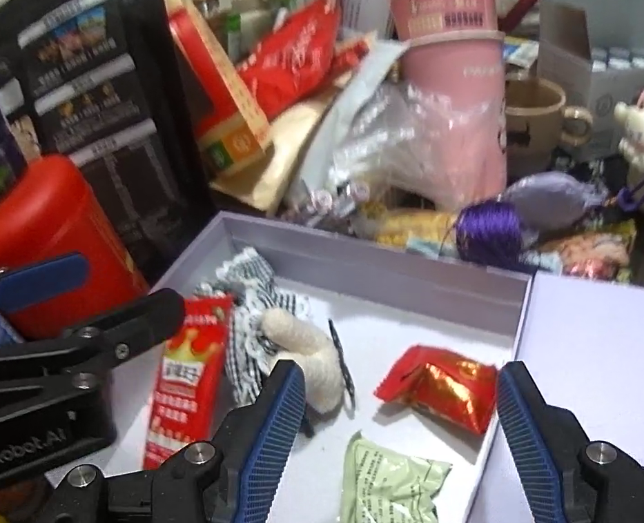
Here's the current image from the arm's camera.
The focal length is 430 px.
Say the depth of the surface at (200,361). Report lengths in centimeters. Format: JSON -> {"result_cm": 23.4}
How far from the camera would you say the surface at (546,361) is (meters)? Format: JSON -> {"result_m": 0.170}
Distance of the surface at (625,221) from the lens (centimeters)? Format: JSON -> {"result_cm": 24.9}
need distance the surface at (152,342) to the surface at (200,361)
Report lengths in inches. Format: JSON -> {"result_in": 3.8}
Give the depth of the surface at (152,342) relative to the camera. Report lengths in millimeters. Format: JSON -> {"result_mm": 143}
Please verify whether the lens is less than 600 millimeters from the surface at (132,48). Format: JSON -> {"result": true}
